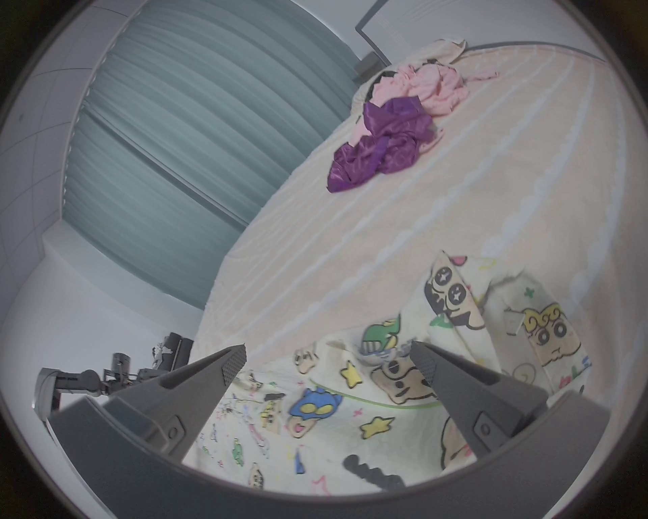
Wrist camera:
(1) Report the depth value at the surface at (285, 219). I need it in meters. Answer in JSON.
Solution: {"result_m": 0.581}
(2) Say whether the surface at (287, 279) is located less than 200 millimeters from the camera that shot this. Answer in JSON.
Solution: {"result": false}
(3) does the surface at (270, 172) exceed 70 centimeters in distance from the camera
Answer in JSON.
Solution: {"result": true}
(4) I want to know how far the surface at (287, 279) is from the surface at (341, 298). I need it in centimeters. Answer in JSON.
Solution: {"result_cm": 15.7}
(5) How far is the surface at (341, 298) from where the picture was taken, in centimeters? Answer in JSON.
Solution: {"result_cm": 20.7}
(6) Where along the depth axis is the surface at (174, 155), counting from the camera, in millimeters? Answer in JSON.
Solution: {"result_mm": 1063}
